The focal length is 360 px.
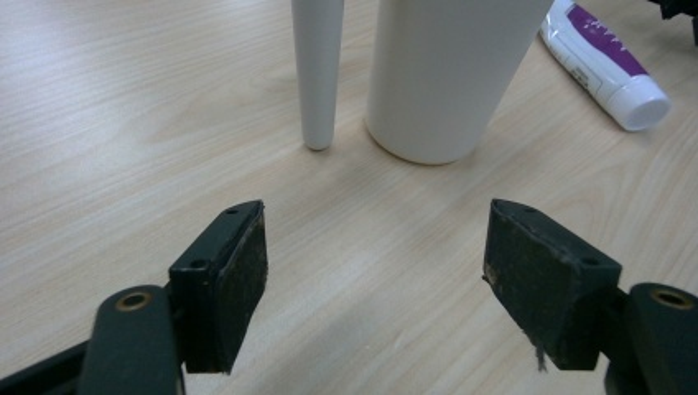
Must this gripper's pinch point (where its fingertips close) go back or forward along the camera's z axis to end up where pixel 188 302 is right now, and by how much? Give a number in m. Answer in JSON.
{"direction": "back", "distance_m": 0.046}

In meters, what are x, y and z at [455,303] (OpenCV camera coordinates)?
(0.045, 0.045, 0.153)

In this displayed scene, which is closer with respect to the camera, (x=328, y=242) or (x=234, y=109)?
(x=328, y=242)

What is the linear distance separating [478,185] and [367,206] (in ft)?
0.214

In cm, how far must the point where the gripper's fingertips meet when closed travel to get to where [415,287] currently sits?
5.7

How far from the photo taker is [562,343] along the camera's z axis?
0.233 feet

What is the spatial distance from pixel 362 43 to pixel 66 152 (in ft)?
0.695

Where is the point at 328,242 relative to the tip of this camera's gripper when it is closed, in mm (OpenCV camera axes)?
(-19, 13, 53)

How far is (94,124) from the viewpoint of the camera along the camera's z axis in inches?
7.92

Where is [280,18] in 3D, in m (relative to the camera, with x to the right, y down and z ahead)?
(-0.058, -0.150, 0.299)

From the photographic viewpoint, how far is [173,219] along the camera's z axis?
0.547 ft

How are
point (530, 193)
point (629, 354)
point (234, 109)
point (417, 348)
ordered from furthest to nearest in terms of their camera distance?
point (234, 109) → point (530, 193) → point (417, 348) → point (629, 354)

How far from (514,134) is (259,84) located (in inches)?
6.71

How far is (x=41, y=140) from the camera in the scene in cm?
19.0

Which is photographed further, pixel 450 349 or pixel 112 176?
pixel 112 176

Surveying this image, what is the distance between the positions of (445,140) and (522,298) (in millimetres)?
118

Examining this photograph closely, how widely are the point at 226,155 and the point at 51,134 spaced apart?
0.096 m

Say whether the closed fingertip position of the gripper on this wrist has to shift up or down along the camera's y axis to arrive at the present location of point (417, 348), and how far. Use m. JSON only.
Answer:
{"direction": "down", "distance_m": 0.052}

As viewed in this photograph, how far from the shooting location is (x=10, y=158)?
180mm

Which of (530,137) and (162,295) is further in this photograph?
(530,137)

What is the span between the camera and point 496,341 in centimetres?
14.4

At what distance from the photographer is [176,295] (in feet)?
0.221

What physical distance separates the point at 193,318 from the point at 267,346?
0.245 ft

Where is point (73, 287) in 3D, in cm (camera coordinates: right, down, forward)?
(-11.1, 3.6, 14.2)

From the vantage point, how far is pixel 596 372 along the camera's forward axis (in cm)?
13.7

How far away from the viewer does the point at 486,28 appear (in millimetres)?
138

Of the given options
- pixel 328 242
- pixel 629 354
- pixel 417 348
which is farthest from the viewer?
pixel 328 242
